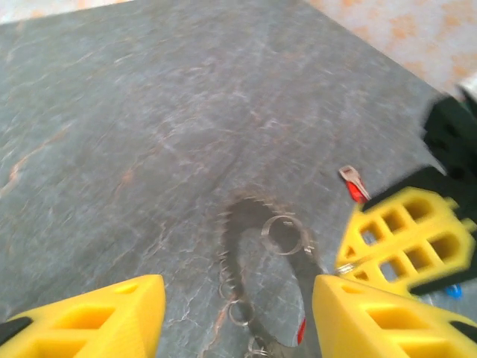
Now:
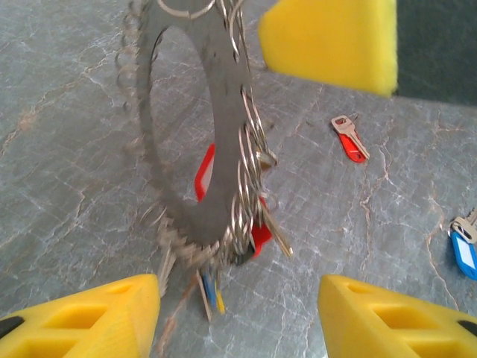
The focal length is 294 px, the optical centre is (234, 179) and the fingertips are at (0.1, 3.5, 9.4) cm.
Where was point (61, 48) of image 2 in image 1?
[145, 124]
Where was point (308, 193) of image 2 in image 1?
[320, 227]
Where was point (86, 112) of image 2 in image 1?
[163, 169]
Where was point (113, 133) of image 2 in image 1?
[181, 184]
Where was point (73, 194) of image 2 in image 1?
[157, 226]
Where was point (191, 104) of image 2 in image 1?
[233, 161]
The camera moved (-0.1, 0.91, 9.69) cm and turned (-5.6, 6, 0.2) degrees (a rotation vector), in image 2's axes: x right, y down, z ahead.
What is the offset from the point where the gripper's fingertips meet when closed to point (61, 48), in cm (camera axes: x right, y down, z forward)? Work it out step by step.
In image 1: (145, 124)
Lens distortion: small
With the camera's turn undone = (145, 124) rotated by (5.6, -6, -0.2) degrees = (107, 91)
Shift in x = 107 − 61 = 46 px
Pixels from centre = 107 − 234 = -127 px
Depth = (focal length × move right − pixels from centre × move ahead) ÷ shift = (294 × (-0.1) − (-127) × 9.69) ÷ 46 = (-29.4 − (-1230.63)) ÷ 46 = 1201.23 ÷ 46 = 26.1 cm
Right of the camera ≈ -15.6 cm
Down from the camera ≈ -11.8 cm
Offset = (right, down, depth) − fingertips = (-15.6, -11.8, 26.1) − (0.1, 3.5, 9.4) = (-15.7, -15.3, 16.7) cm
Is that point where the fingertips would close? no
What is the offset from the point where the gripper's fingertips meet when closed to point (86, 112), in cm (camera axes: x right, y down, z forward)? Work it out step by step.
In image 1: (163, 169)
Lens distortion: small
With the camera's turn undone = (163, 169) rotated by (5.6, -6, -0.2) degrees = (129, 140)
Shift in x = 129 − 86 = 43 px
Pixels from centre = 129 − 234 = -105 px
Depth = (focal length × move right − pixels from centre × move ahead) ÷ shift = (294 × (-0.1) − (-105) × 9.69) ÷ 43 = (-29.4 − (-1017.45)) ÷ 43 = 988.05 ÷ 43 = 23.0 cm
Right of the camera = (x − centre x) × depth ÷ focal length = (86 − 234) × 23.0 ÷ 294 = -11.6 cm
Down from the camera = (y − centre y) × depth ÷ focal length = (112 − 179) × 23.0 ÷ 294 = -5.2 cm
Offset = (right, down, depth) − fingertips = (-11.6, -5.2, 23.0) − (0.1, 3.5, 9.4) = (-11.7, -8.7, 13.6) cm
Is that point where the fingertips would close? no
